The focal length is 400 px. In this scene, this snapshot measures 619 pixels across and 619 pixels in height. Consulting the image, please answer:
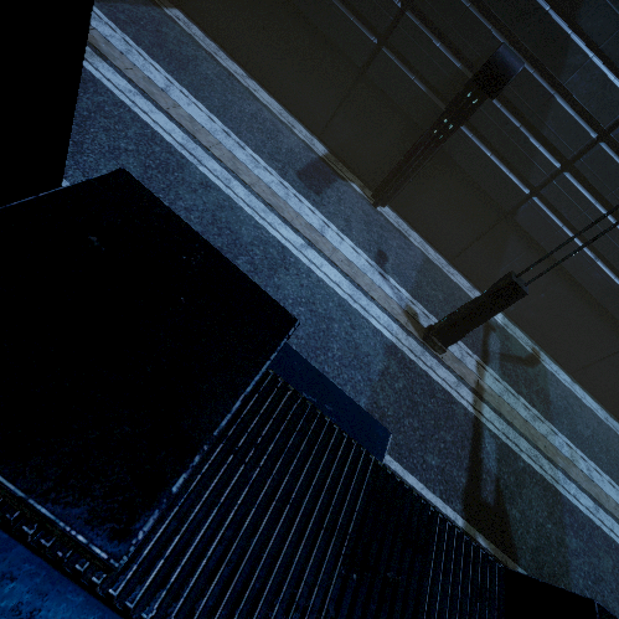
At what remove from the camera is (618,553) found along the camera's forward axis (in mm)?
9341

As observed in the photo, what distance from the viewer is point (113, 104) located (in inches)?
329

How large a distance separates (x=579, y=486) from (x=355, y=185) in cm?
1063

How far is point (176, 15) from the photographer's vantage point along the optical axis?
12.7m

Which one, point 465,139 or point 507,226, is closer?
point 465,139

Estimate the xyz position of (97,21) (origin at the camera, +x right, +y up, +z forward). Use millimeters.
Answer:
(-5036, 6762, 9872)

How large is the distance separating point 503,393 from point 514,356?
225 cm

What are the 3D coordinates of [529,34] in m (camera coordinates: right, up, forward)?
(5.27, 6.56, 10.18)

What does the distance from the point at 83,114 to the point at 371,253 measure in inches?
280

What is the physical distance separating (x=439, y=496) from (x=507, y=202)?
352 inches

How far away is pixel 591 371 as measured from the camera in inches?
546

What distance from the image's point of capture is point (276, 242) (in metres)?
8.79

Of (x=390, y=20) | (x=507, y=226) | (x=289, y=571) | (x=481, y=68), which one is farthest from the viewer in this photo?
(x=507, y=226)

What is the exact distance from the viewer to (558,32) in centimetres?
998

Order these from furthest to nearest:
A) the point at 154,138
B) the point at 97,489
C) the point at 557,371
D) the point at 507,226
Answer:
the point at 557,371
the point at 507,226
the point at 154,138
the point at 97,489

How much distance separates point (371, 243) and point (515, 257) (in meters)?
5.11

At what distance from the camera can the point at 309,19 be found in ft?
38.5

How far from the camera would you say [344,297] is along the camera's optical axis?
29.7ft

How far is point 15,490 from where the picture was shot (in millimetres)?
858

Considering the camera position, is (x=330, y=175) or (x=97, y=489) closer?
(x=97, y=489)

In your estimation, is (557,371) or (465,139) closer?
(465,139)

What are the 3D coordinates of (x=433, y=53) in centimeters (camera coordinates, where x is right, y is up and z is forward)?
(325, 666, 1105)

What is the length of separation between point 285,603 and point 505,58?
9203mm
